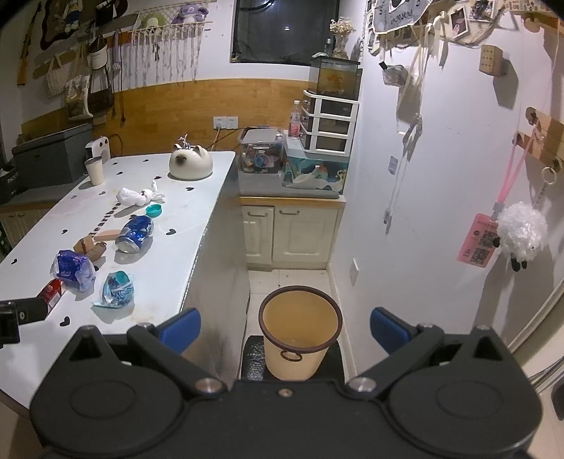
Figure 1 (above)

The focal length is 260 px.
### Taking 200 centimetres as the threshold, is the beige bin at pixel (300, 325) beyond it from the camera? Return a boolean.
False

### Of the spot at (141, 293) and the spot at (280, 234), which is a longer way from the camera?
spot at (280, 234)

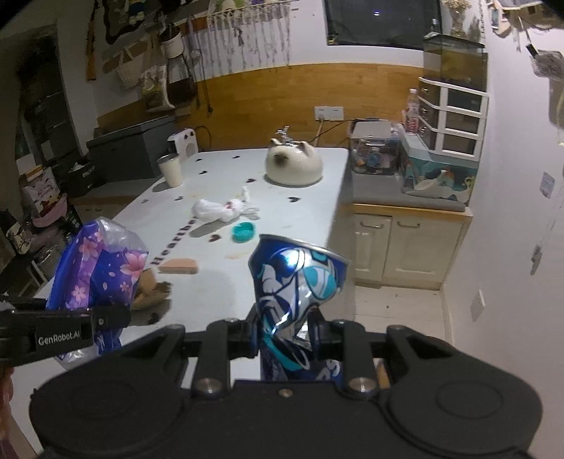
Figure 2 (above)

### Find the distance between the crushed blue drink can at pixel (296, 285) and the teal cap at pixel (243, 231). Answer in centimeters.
48.0

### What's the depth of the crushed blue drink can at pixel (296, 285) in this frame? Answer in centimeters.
11.3

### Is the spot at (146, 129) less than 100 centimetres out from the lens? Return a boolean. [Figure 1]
False

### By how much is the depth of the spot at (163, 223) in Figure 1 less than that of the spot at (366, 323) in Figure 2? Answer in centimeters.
54.8

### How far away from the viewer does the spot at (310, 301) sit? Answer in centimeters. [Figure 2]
11.3

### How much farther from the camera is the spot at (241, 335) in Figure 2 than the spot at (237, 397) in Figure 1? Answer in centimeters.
4.4

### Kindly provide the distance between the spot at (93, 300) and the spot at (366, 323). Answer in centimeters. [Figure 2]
123.9

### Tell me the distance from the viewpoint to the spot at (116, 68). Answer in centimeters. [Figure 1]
126.8

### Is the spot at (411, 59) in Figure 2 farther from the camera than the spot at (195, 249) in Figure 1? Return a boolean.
True

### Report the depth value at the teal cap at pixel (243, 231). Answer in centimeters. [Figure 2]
57.9

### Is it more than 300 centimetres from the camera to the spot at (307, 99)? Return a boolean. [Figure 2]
False

